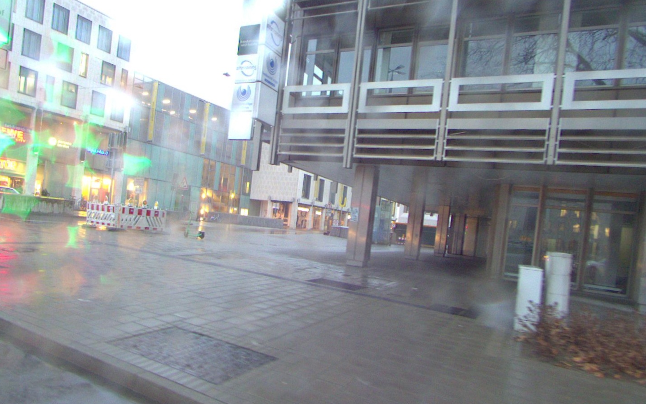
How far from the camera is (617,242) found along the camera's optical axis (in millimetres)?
17610

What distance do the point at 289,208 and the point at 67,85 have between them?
68.7m

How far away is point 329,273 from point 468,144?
16.7 ft

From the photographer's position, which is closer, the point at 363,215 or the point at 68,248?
the point at 68,248

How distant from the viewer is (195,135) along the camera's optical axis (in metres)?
66.4

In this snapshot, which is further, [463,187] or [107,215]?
[107,215]

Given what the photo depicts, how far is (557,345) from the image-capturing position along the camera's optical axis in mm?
5945

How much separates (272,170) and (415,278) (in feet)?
217

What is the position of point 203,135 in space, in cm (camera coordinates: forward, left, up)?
(6766, 1842, 981)

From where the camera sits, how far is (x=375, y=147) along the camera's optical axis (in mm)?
12341

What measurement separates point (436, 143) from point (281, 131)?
471 centimetres

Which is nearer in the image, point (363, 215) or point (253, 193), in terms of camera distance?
point (363, 215)

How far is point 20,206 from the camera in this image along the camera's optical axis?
22.5 meters

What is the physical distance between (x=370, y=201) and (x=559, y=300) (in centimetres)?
728

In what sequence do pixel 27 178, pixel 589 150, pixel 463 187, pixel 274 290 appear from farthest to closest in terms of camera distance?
pixel 27 178
pixel 463 187
pixel 589 150
pixel 274 290

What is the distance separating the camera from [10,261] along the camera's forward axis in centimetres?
819

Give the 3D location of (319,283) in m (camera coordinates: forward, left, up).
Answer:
(9.87, 0.09, -1.76)

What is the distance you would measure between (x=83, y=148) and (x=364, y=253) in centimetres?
4363

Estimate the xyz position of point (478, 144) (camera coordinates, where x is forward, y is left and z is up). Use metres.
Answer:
(12.40, -4.16, 1.46)

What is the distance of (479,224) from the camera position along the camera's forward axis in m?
34.4

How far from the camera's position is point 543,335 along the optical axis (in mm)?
6084

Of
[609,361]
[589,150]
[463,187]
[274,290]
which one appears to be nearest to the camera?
[609,361]

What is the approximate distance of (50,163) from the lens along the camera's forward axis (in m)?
47.6
